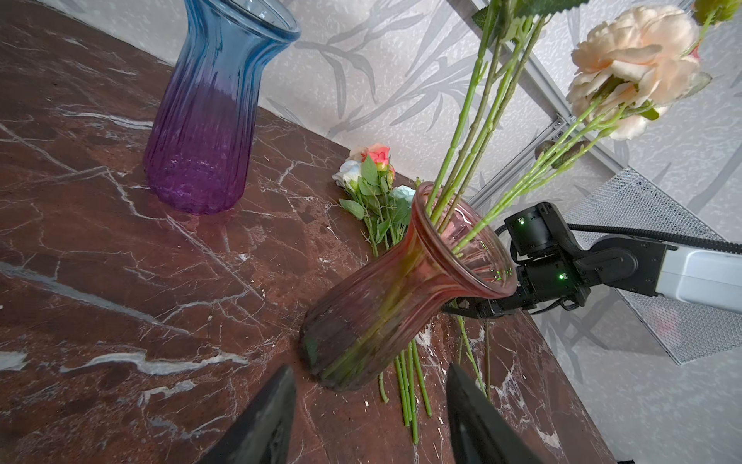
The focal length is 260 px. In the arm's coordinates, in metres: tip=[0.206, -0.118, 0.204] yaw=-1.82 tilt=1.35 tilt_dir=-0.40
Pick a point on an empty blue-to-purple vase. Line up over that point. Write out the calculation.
Empty blue-to-purple vase: pixel (208, 121)
Where the gripper would land: below the picture
Error right in the picture ~ -0.129 m
Error up in the picture ~ 0.220 m
Picture right, in the arm's axes = (cos(yaw), sin(yaw)) = (cos(-1.82), sin(-1.82)) = (-0.247, -0.969)
Picture up, in the arm's axes = (-sin(yaw), cos(yaw)) = (0.969, -0.247)
Move = error right * picture right + error up * picture up = -0.129 * (-0.247, -0.969) + 0.220 * (0.969, -0.247) = (0.245, 0.071) m
Target = tip + move = (0.206, -0.118) + (0.245, 0.071) = (0.451, -0.047) m
Length of the move = sqrt(0.245**2 + 0.071**2) = 0.255 m
Lined up to begin with (within 0.02 m)? 0.255 >= 0.02, so no
